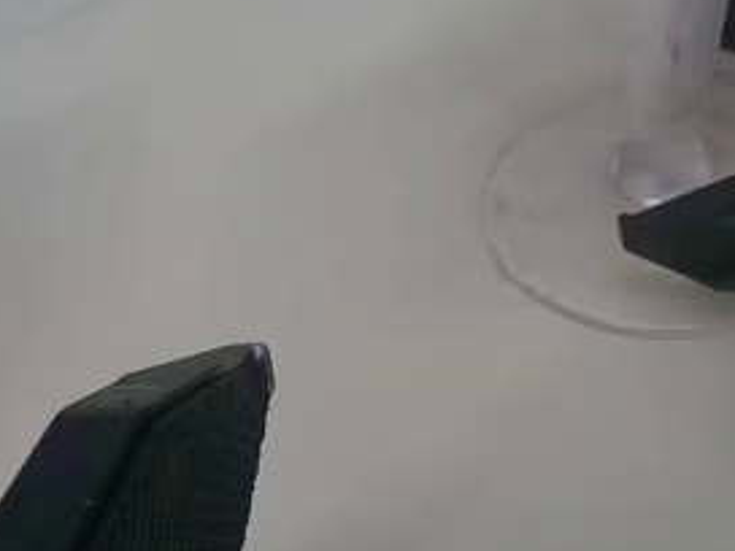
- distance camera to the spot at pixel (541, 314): 8 in.
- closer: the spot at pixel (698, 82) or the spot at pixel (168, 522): The spot at pixel (168, 522).
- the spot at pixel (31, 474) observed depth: 3 in.
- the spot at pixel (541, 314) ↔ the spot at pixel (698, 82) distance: 2 in.
